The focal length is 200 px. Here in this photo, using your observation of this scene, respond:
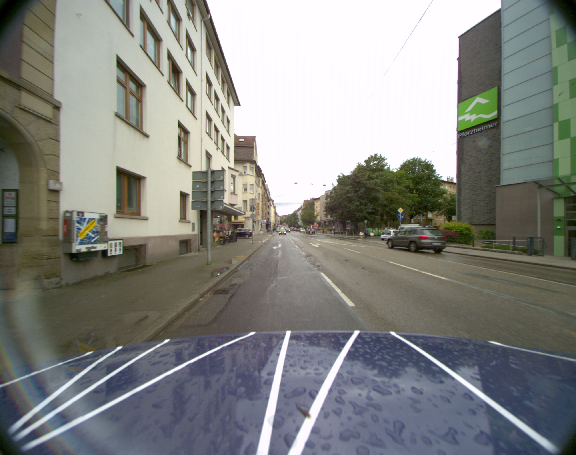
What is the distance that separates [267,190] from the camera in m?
67.2

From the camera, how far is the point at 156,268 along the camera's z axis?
807 cm

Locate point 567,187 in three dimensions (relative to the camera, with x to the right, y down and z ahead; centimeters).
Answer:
(1629, -249, 1183)

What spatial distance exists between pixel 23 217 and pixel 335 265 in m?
9.37

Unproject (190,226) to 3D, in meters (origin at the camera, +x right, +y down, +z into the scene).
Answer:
(-5.77, -0.19, 11.88)

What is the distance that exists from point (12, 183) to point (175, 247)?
604cm

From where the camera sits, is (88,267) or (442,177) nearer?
(88,267)

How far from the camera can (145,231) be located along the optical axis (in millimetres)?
8008

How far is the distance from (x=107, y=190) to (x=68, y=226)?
186 cm

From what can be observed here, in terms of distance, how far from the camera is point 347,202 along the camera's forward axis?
39362 mm

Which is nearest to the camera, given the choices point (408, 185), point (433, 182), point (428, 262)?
point (428, 262)

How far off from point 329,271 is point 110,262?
7.42 m

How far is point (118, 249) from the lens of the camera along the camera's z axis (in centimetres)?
640

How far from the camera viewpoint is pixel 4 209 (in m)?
4.42

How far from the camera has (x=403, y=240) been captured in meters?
13.9

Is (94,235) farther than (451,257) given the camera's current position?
No

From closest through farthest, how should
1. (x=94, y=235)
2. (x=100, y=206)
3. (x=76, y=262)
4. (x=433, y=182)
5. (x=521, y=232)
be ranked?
(x=76, y=262), (x=94, y=235), (x=100, y=206), (x=521, y=232), (x=433, y=182)

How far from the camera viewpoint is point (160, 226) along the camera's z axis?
8.97m

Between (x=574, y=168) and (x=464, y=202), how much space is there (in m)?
7.15

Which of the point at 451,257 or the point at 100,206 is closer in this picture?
the point at 100,206

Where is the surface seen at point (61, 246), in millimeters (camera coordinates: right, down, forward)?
(-5399, 408, 4793)

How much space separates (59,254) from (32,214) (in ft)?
3.29

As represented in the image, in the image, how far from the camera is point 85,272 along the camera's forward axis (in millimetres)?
5472
